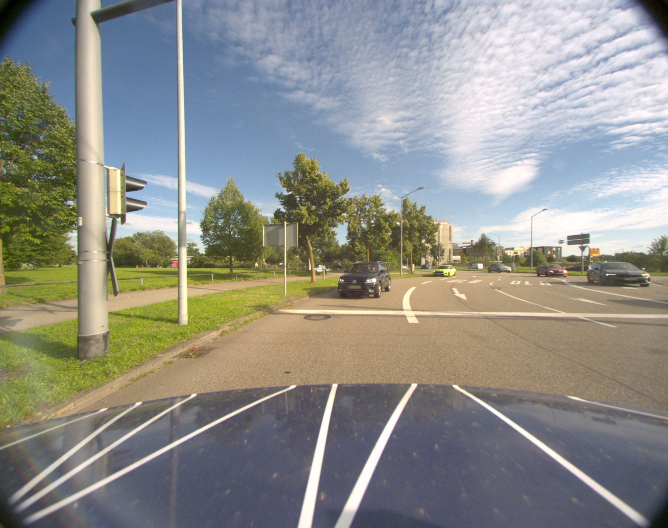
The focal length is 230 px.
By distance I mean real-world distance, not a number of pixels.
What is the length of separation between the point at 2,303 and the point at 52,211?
3772 millimetres

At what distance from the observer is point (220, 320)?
21.3 feet

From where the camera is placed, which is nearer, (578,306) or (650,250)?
(578,306)

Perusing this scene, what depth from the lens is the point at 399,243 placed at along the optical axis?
100 ft

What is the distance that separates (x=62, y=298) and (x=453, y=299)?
53.2ft

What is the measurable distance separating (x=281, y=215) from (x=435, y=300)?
11650 millimetres

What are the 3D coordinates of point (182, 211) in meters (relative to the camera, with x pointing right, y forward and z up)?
(-3.72, 5.69, 1.34)

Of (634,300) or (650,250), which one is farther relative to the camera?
(650,250)

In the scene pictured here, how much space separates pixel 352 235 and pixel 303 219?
11043mm

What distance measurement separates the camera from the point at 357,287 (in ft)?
35.1

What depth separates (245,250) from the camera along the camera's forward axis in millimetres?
20007

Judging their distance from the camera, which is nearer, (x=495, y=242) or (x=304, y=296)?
(x=304, y=296)

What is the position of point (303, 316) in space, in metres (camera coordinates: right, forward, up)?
(-1.02, 7.49, -1.58)

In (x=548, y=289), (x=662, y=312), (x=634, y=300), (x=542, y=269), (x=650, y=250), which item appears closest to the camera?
(x=662, y=312)

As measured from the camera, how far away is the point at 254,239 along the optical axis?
20192mm

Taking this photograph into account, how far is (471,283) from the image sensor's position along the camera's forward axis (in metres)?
18.0

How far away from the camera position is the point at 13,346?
4859mm

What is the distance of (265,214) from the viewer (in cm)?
4578

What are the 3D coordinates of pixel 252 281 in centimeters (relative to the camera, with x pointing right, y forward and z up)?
(-677, 1923, -123)

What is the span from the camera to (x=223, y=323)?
6.27 metres

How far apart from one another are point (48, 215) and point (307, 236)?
12313mm

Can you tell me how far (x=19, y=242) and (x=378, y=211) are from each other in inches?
930

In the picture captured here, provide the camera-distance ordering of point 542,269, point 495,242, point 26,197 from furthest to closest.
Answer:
point 495,242 > point 542,269 > point 26,197
